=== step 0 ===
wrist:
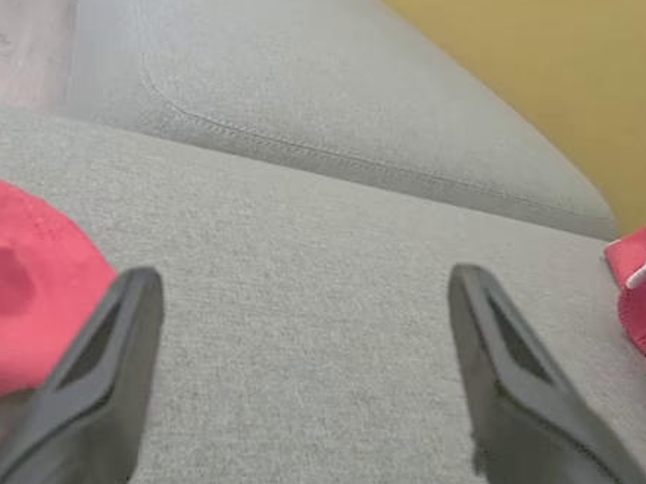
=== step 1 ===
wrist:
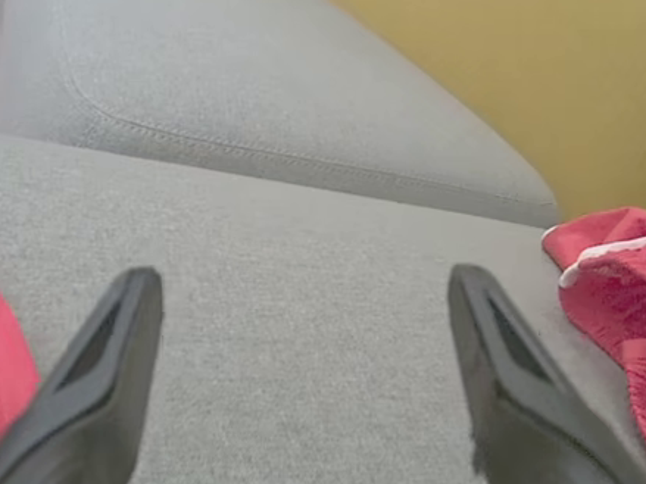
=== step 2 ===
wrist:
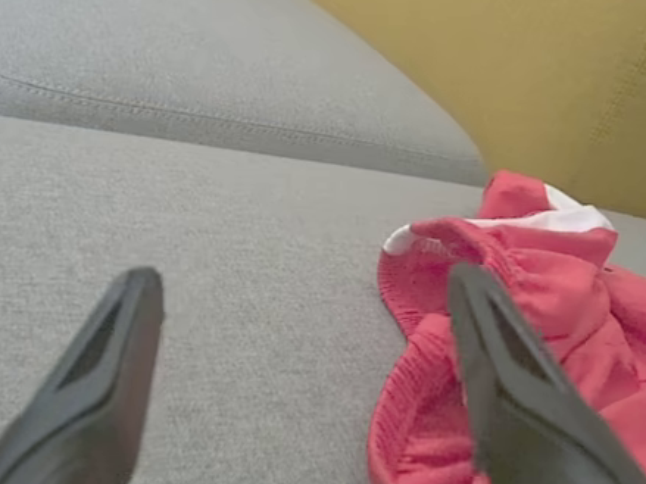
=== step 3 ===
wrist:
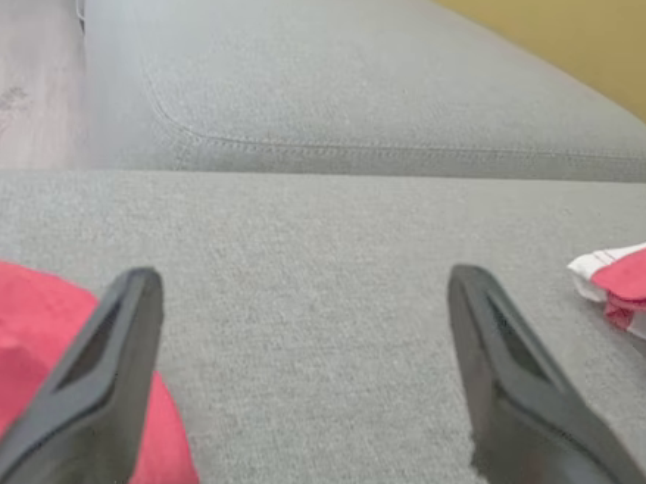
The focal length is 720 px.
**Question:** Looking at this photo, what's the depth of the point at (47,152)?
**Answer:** 1.243 m.

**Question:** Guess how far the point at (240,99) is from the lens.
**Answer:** 0.611 m.

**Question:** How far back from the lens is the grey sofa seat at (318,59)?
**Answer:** 0.694 m.

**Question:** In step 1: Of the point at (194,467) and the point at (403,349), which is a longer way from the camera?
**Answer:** The point at (403,349).

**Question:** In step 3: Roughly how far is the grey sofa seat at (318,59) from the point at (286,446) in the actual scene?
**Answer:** 0.533 m.

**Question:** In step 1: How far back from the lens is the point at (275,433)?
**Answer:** 0.242 m.

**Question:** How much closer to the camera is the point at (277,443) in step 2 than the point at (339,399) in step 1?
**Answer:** 0.044 m.

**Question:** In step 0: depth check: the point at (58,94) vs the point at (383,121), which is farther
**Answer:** The point at (58,94).

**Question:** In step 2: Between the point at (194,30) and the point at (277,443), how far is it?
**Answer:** 0.529 m.

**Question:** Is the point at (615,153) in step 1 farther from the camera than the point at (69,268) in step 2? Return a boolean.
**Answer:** True

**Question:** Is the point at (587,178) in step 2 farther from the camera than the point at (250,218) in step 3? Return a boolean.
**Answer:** True

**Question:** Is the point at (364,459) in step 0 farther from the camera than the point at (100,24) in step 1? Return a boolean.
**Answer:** False

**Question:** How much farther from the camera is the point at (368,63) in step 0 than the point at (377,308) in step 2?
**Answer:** 0.495 m.

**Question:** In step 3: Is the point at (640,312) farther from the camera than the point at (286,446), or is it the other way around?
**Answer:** The point at (640,312).

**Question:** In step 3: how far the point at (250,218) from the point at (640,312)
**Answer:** 0.179 m.

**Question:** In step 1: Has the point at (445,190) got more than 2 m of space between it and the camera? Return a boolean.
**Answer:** False

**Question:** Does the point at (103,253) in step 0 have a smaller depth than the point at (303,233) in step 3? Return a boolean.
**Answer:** True

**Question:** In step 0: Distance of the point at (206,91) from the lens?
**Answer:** 0.625 m.

